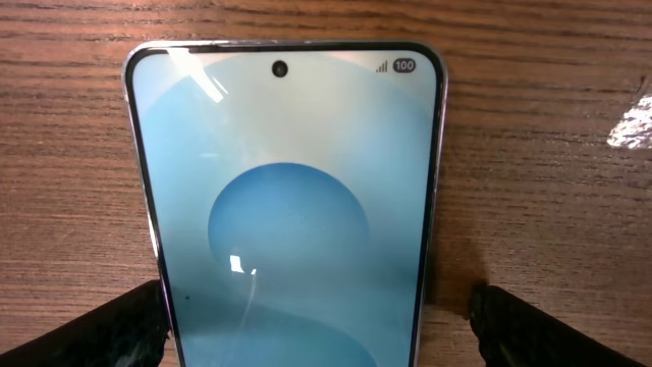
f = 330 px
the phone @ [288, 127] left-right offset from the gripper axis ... 0.8 centimeters to the left
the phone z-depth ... 7.6 centimeters
